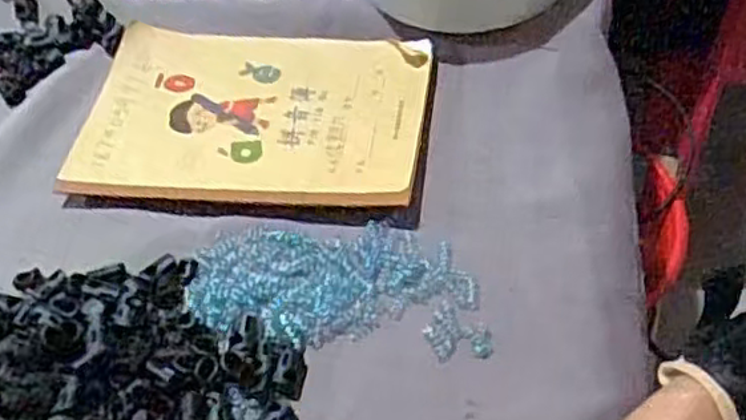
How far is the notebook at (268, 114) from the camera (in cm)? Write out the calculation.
Edge pixels: (89, 110), (424, 131)
True size ≈ 21.1 cm
Size in pixels = √((424 - 89)² + (131 - 110)²) = 336 px
Focal length ≈ 820 px
Distance from the camera = focal length × true size / size in pixels = 820 × 21.1 / 336 = 51.5 cm
